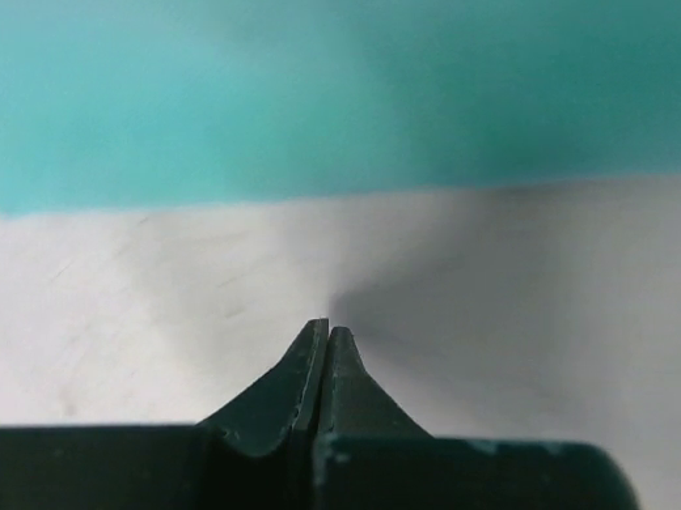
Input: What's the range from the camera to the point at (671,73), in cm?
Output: 9.1 centimetres
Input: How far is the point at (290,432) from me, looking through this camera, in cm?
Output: 7.4 centimetres
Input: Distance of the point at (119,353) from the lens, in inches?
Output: 9.1 inches
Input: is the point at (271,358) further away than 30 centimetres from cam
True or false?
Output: false
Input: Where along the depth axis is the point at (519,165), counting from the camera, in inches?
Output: 4.4 inches
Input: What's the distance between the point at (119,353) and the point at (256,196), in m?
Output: 0.125 metres
